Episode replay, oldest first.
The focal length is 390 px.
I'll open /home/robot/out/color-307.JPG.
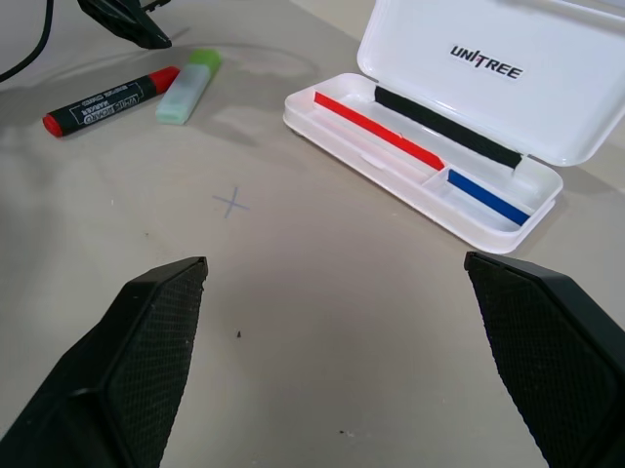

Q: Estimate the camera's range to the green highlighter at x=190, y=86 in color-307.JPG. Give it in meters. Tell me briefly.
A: Around 0.35 meters.
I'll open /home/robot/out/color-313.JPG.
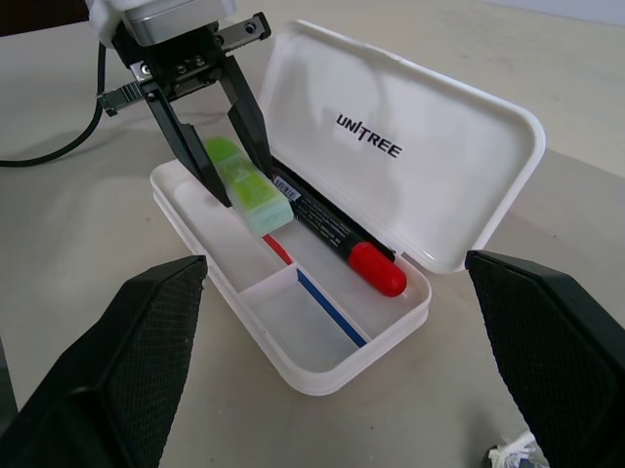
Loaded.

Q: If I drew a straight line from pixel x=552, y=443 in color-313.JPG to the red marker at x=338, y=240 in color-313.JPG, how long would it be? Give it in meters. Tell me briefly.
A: About 0.17 meters apart.
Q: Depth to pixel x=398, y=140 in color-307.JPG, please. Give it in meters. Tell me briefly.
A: It's roughly 0.28 meters from the lens.
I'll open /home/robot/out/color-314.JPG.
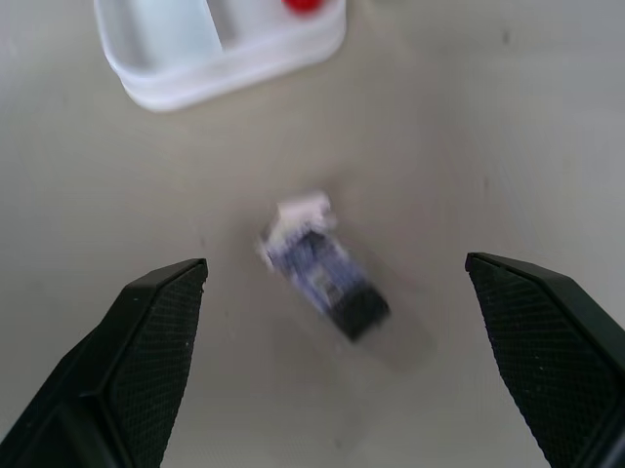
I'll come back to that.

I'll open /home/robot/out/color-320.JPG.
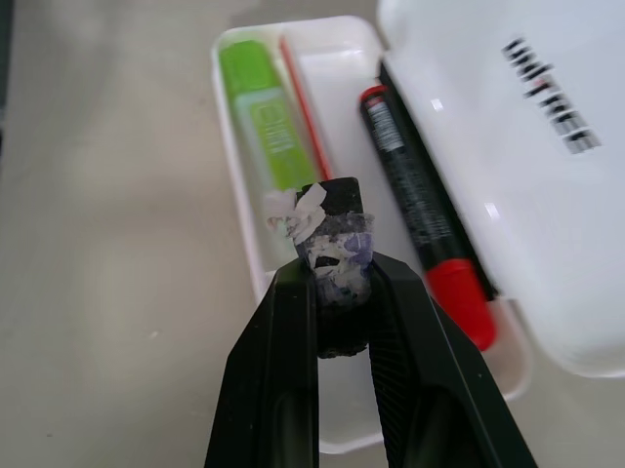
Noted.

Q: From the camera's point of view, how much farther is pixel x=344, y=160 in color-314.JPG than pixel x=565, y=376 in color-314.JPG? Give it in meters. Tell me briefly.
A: Just about 0.06 meters.
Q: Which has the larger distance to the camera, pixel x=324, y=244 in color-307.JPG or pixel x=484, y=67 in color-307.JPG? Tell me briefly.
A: Pixel x=484, y=67 in color-307.JPG is deeper.
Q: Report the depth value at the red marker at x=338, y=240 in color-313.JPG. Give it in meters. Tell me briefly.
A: Looks like 0.23 meters.
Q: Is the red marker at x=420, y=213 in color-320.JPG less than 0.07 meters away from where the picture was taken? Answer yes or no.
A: no
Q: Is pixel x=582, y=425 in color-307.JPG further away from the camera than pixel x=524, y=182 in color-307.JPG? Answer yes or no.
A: no
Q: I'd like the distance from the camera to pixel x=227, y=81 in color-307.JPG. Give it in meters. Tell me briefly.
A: It's roughly 0.36 meters from the lens.
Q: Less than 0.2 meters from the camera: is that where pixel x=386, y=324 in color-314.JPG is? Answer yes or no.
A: yes
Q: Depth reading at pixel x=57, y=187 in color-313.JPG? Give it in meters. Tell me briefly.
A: Somewhere near 0.29 meters.
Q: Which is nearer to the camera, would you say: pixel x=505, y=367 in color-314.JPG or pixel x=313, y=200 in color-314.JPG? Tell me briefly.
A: Should be pixel x=505, y=367 in color-314.JPG.
